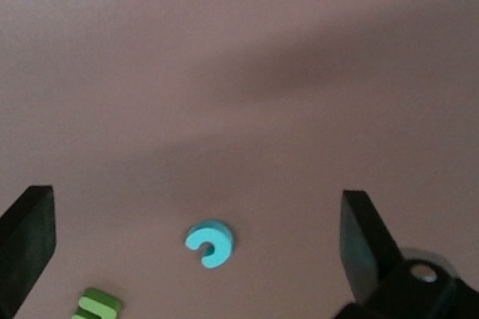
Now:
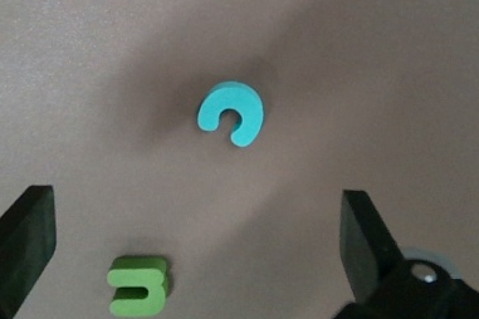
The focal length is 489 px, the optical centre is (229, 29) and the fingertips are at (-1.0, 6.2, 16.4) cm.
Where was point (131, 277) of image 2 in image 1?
[94, 307]
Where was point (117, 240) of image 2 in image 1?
[95, 277]
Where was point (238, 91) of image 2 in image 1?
[217, 233]
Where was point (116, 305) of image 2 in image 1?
[76, 318]
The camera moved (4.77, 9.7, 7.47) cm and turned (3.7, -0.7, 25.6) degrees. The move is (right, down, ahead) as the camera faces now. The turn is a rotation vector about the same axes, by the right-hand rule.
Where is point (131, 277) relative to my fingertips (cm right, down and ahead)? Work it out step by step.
Same point in image 1: (94, 307)
Lens distortion: small
Without the rotation = (94, 307) rotated by (-3.7, 0.7, -25.6) degrees = (240, 381)
Disparity in x = 240 − 131 = 109 px
Pixels from centre = 240 − 229 = 11 px
Depth = (focal length × move right − pixels from centre × move ahead) ÷ disparity = (489 × 4.77 − 11 × 7.47) ÷ 109 = (2332.53 − 82.17) ÷ 109 = 2250.36 ÷ 109 = 20.6 cm
Right of the camera ≈ -4.1 cm
Down from the camera ≈ 10.6 cm
Offset = (right, down, depth) − fingertips = (-4.1, 10.6, 20.6) − (-1.0, 6.2, 16.4) = (-3.1, 4.4, 4.2) cm
Between the fingers? no
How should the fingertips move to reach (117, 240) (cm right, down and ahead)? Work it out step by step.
Same point in image 1: (95, 277)
Lens distortion: small
Without the rotation = (95, 277) rotated by (-3.7, 0.7, -25.6) degrees = (228, 351)
Disparity in x = 228 − 117 = 111 px
Pixels from centre = 228 − 229 = -1 px
Depth = (focal length × move right − pixels from centre × move ahead) ÷ disparity = (489 × 4.77 − (-1) × 7.47) ÷ 111 = (2332.53 − (-7.47)) ÷ 111 = 2340 ÷ 111 = 21.1 cm
Right of the camera = (x − centre x) × depth ÷ focal length = (117 − 229) × 21.1 ÷ 489 = -4.8 cm
Down from the camera = (y − centre y) × depth ÷ focal length = (240 − 29) × 21.1 ÷ 489 = 9.1 cm
Offset = (right, down, depth) − fingertips = (-4.8, 9.1, 21.1) − (-1.0, 6.2, 16.4) = (-3.8, 2.9, 4.7) cm
Between the fingers? no
